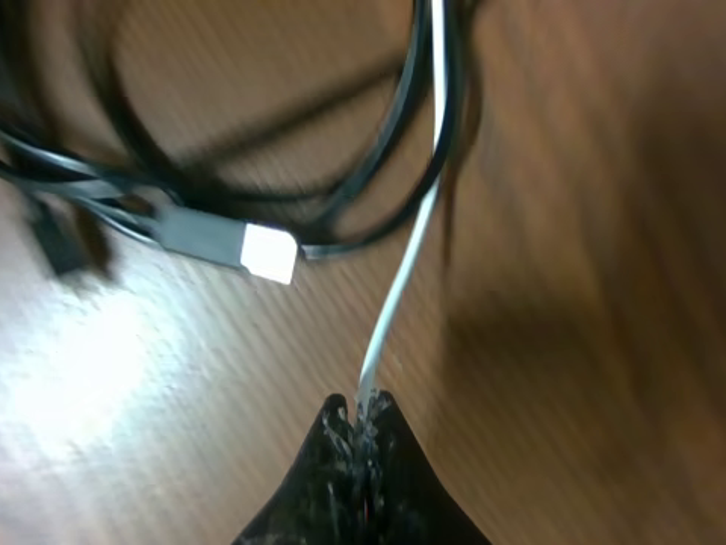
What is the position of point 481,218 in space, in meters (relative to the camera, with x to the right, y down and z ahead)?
(0.035, -0.016, 0.148)

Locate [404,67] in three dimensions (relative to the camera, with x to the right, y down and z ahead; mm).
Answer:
(12, -60, 144)

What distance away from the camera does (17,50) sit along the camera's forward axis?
5.64 inches

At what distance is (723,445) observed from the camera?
0.153 m

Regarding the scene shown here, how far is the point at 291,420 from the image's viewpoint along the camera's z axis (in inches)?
5.99

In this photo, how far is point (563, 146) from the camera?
147 millimetres

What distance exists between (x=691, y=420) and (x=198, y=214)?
161 mm

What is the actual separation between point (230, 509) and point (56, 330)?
0.257 ft

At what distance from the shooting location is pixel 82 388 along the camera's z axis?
15.1 cm

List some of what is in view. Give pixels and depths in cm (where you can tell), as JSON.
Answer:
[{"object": "white cable", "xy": [406, 271]}, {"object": "silver-tipped USB plug", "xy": [273, 253], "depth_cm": 13.7}]

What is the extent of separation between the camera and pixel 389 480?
0.065 metres

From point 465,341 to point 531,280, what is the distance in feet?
0.089

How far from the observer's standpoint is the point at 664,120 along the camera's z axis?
146 millimetres

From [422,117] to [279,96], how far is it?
1.70 inches

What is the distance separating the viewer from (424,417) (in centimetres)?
15.2
